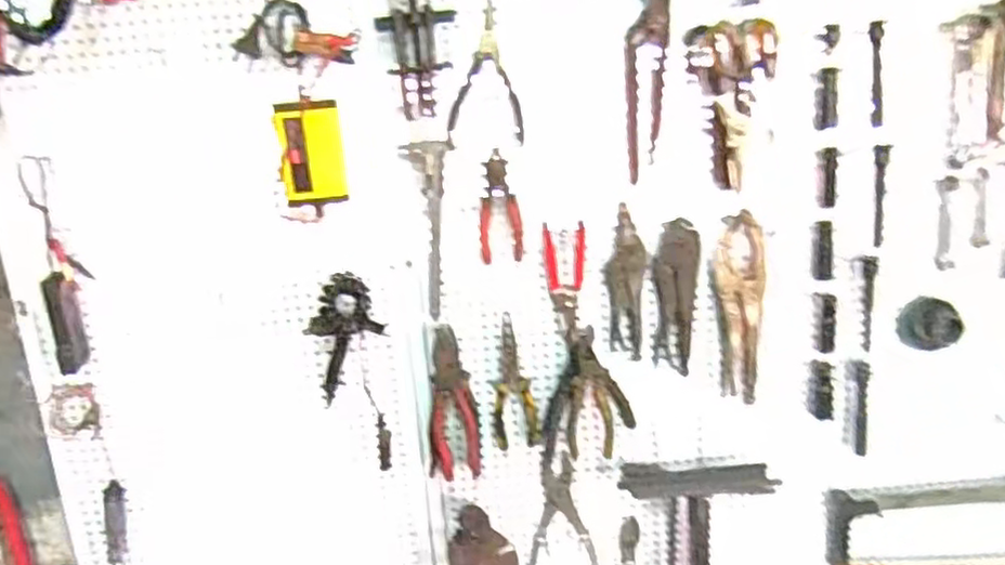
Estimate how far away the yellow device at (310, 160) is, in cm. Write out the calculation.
Edges: (303, 100), (318, 206)
Actual size parallel to the image plane ~ 12.9 cm
Size in the image = sqrt((318 - 303)**2 + (206 - 100)**2) = 107 px
Focal length ~ 750 px
Distance from the camera = focal length * actual size / size in the image = 750 * 12.9 / 107 = 90.4 cm
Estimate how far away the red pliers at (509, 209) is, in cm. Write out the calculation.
Edges: (486, 161), (491, 262)
Actual size parallel to the image plane ~ 12.8 cm
Size in the image = sqrt((491 - 486)**2 + (262 - 161)**2) = 101 px
Distance from the camera = focal length * actual size / size in the image = 750 * 12.8 / 101 = 95.0 cm
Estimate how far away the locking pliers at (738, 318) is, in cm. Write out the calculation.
Edges: (745, 209), (745, 403)
Actual size parallel to the image plane ~ 25.4 cm
Size in the image = 403 - 209 = 194 px
Distance from the camera = focal length * actual size / size in the image = 750 * 25.4 / 194 = 98.2 cm
